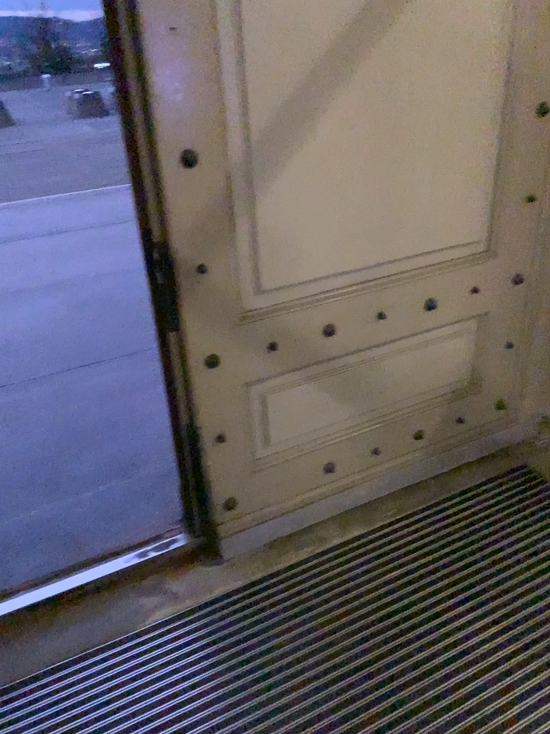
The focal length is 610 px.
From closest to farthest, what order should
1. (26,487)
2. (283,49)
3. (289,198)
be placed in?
(283,49)
(289,198)
(26,487)

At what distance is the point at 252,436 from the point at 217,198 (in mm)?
725

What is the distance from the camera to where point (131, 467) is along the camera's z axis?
7.66 feet

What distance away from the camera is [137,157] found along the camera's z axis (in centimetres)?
142

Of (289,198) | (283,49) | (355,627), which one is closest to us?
(283,49)

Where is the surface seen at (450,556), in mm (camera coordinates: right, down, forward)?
(553, 620, 1908)

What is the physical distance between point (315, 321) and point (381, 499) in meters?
0.75

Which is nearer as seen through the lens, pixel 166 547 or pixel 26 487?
pixel 166 547

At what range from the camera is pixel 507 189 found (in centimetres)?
187

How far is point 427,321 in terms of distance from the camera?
1950 mm

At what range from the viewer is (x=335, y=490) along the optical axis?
206 cm

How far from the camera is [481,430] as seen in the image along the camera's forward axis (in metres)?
2.28

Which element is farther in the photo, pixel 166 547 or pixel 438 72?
pixel 166 547

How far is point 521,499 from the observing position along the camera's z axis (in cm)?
211

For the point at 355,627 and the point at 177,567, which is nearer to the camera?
the point at 355,627

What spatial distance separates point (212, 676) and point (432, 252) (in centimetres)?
135

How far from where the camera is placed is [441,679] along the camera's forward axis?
5.07ft

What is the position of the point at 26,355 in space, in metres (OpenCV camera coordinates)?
(-1.34, -0.02, 3.28)

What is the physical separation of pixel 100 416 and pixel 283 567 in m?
1.18

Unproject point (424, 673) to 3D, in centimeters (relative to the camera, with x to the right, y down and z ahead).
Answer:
(39, 81, 156)

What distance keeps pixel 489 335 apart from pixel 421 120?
0.81 meters

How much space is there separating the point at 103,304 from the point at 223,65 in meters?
2.69

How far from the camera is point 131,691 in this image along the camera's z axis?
1561 millimetres
